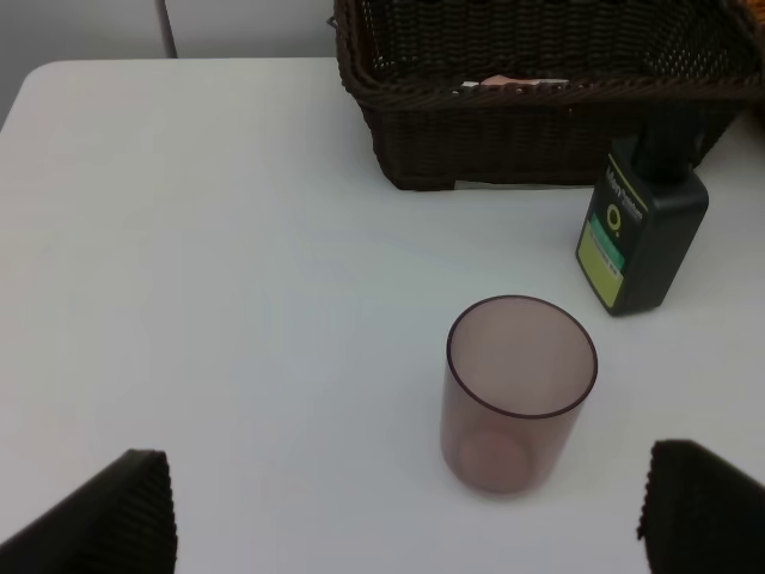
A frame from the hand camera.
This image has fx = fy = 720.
how far left right up down to get on the dark basket @ (538, 108)
In m, please. Answer in JSON. Count right and up as positive. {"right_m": 0.094, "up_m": 0.001}
Are my finger tips less than 0.1 m off from the cup @ (518, 392)? Answer in JSON. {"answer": false}
Determine whether the dark bottle @ (641, 233) is positioned to the right of the gripper in the frame. Answer in JSON. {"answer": true}
How far past the fingertips, in the pointing direction, is the dark bottle @ (641, 233)? In m, please. Answer in JSON. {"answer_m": 0.281}
